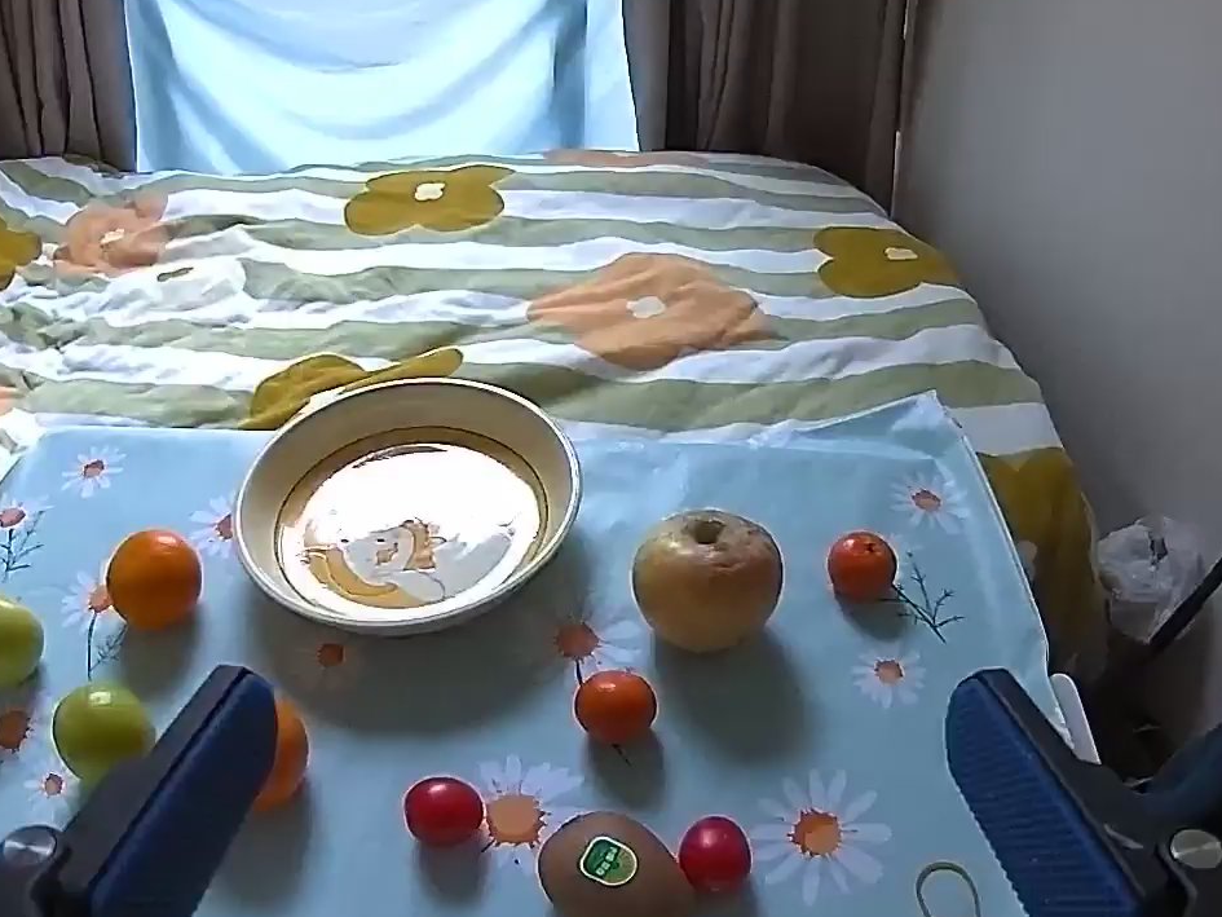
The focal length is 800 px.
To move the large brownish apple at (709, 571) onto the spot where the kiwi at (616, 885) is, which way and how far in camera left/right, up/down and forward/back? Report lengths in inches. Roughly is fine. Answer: 2 in left / 4 in down / 4 in back
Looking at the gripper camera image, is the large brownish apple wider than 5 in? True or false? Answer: false
